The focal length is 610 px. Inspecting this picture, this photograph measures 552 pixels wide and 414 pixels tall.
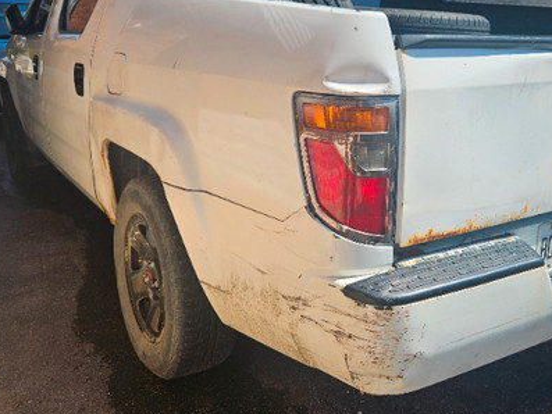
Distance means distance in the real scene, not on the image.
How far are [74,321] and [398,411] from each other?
70.9 inches

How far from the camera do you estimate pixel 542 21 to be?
10.3 feet

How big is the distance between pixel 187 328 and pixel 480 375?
4.48 feet

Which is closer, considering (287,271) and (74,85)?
(287,271)

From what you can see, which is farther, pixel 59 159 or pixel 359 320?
pixel 59 159

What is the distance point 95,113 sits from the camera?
293 centimetres

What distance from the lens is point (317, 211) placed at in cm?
168

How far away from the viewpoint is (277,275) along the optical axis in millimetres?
1844

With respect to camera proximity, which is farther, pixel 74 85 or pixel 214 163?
pixel 74 85

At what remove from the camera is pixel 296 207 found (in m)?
1.72

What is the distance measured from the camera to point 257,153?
5.93 feet

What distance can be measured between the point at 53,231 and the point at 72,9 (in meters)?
1.89

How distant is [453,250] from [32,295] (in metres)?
2.76

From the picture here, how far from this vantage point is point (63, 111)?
357 centimetres

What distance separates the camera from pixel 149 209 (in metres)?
2.49

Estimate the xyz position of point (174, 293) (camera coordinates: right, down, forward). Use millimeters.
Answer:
(-382, 329, 2416)

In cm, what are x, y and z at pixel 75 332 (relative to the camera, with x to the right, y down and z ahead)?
(-101, 64, 330)

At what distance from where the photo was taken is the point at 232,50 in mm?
1912

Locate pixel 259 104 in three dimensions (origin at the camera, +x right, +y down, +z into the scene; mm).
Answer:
(-47, -299, 1790)

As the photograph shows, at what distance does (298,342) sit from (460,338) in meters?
0.49

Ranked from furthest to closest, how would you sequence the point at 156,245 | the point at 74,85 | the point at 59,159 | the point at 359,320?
the point at 59,159 > the point at 74,85 > the point at 156,245 > the point at 359,320

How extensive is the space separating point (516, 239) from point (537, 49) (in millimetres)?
604

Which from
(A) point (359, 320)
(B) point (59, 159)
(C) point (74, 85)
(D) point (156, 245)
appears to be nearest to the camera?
(A) point (359, 320)
